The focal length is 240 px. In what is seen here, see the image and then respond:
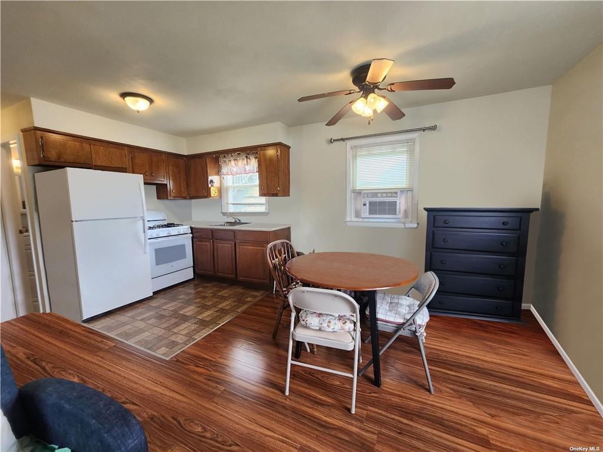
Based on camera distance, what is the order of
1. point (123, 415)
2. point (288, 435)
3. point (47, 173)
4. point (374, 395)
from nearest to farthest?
point (123, 415) → point (288, 435) → point (374, 395) → point (47, 173)

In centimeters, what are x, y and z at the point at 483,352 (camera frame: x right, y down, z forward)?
(152, 106, 200)

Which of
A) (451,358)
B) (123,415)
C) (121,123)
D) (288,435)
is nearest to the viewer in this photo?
(123,415)

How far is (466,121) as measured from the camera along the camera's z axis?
2.75 m

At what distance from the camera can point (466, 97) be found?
8.91ft

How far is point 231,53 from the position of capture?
1.81 meters

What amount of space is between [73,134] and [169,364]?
2.87 meters

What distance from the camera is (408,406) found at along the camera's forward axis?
1.49m

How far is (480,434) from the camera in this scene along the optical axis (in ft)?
4.30

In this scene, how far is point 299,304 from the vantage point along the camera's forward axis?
1472mm

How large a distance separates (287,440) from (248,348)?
35.0 inches

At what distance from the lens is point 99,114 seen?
9.89 feet

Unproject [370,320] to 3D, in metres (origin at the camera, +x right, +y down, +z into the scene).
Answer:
(0.47, 0.64, 1.61)

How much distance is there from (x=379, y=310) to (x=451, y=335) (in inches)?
42.6

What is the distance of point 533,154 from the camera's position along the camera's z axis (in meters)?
2.55

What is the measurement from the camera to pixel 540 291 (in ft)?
8.15

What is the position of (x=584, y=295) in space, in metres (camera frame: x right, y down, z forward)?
(2.05, 0.50, 1.73)

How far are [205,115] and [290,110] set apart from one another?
1.11 m

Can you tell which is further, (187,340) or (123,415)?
(187,340)

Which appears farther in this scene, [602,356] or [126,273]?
[126,273]

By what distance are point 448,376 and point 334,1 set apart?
2553mm

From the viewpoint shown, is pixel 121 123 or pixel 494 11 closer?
pixel 494 11

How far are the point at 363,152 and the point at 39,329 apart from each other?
3.97 meters
